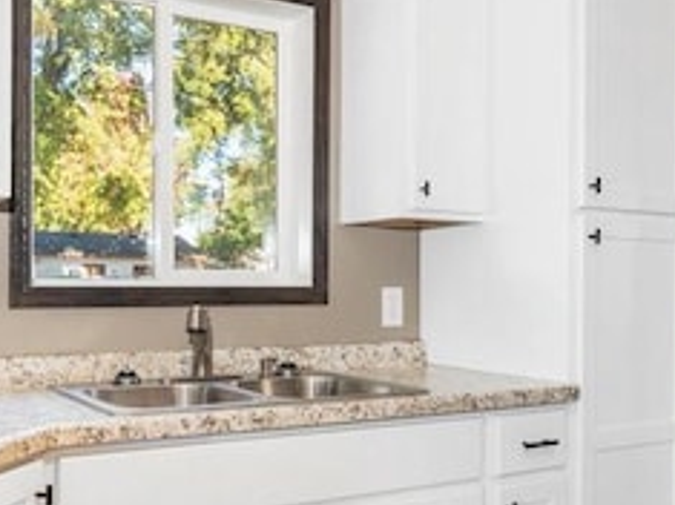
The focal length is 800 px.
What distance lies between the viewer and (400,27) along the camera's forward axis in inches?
96.1

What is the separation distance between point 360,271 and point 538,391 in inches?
28.5

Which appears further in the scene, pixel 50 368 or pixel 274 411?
pixel 50 368

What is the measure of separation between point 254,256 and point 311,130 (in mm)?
453

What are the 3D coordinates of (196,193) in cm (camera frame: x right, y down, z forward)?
(-46, -19, 252)

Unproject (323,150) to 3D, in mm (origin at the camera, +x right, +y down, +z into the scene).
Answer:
(-61, -329, 2610)

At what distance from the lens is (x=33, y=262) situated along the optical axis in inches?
83.6

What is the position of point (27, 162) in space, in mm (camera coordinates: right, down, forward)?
(-841, -243, 2078)

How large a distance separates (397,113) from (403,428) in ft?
3.18

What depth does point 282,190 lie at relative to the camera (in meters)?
2.65

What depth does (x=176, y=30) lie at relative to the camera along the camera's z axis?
2.50 meters

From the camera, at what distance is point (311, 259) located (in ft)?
8.52

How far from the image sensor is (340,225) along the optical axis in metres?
2.64

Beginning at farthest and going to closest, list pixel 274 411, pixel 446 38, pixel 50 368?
1. pixel 446 38
2. pixel 50 368
3. pixel 274 411

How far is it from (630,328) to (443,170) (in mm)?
709

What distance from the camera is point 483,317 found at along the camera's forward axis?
259cm

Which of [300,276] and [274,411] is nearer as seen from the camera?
[274,411]

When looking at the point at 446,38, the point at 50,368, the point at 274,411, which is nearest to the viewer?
the point at 274,411

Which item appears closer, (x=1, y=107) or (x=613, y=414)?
(x=1, y=107)

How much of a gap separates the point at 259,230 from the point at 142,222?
0.41 meters

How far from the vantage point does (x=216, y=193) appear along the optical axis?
256 cm

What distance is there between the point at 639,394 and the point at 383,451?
0.93m

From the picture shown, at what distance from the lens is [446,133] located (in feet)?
8.11
